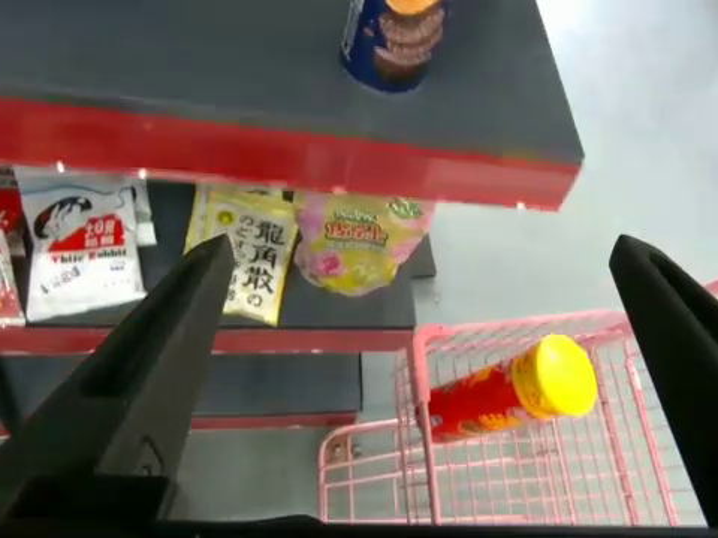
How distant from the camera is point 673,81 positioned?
2.026 meters

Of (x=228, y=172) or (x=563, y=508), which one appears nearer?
(x=228, y=172)

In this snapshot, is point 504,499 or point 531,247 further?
point 531,247

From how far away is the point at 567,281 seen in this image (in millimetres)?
1520

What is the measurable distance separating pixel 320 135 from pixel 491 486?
104.7 cm

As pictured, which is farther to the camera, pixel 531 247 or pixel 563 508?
pixel 531 247

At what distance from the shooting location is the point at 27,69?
0.972ft

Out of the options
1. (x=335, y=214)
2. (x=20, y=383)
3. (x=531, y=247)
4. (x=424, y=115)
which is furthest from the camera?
(x=531, y=247)

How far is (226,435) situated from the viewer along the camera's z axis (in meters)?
1.077

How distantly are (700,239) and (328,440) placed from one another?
5.234 ft

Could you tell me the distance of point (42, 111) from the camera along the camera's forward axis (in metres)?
0.295

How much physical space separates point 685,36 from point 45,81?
2.674 m

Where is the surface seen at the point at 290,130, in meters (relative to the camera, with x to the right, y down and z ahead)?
(-0.044, -0.090, 0.323)

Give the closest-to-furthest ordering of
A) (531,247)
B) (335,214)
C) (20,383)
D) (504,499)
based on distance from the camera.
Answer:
(335,214) → (20,383) → (504,499) → (531,247)

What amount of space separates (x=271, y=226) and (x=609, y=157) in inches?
60.71

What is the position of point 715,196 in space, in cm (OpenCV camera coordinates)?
(140.4, -28.5, 185.3)

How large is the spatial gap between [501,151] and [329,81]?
13.4cm

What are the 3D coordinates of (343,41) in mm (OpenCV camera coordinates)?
(-10, -160, 345)

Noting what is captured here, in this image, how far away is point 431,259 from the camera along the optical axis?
1403 mm

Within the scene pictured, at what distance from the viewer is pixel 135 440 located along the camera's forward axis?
7.4cm

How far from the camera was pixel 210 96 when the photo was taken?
316mm

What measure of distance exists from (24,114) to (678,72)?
2486 millimetres

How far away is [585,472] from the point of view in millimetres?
1162
